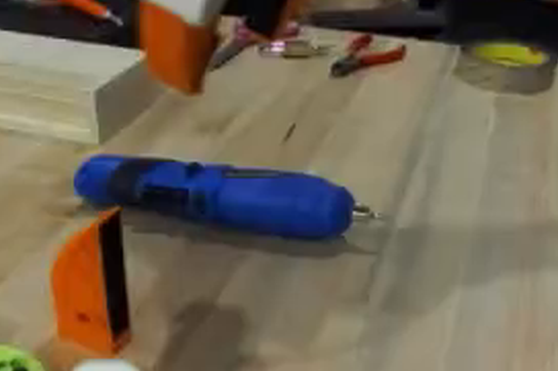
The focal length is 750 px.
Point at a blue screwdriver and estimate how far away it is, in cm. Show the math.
Location: (267, 201)
Opposite edges: (74, 177), (376, 215)
Size in the image = √((376 - 74)² + (215 - 177)²) = 304 px
True size ≈ 22.6 cm
Depth = focal length · true size / size in the image = 750 · 22.6 / 304 = 55.8 cm
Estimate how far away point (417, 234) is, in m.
0.546
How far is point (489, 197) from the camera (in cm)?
59.7
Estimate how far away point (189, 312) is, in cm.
46.1
